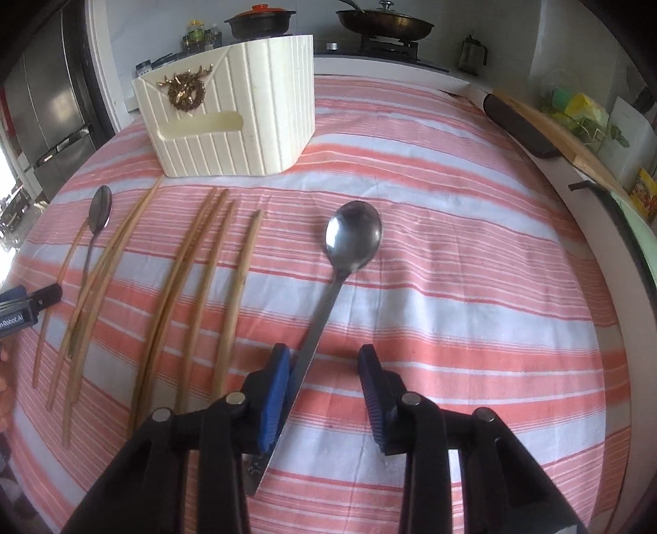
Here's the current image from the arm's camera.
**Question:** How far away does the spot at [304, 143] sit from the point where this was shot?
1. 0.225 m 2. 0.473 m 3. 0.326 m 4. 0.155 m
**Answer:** 1

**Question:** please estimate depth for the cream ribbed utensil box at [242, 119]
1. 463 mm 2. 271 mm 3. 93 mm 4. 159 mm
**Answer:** 4

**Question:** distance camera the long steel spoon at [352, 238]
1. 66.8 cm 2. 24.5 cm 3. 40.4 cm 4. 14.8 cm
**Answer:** 4

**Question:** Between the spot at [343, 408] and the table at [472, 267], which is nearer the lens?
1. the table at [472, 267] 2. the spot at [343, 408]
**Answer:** 2

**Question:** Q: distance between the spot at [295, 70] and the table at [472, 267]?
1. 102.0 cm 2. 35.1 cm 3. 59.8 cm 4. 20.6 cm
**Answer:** 4

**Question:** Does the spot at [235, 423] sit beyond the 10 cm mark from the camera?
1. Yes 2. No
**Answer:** 2

